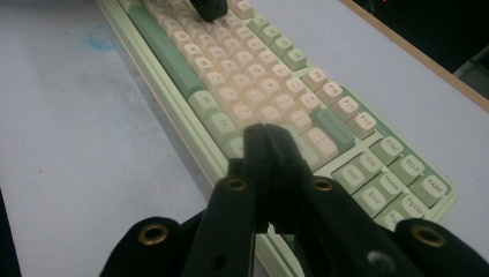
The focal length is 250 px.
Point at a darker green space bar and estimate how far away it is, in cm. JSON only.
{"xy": [187, 82], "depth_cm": 18.7}
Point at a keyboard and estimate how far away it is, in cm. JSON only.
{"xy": [231, 77], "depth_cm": 20.2}
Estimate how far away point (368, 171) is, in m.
0.172
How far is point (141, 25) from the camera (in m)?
0.217
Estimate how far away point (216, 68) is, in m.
0.210
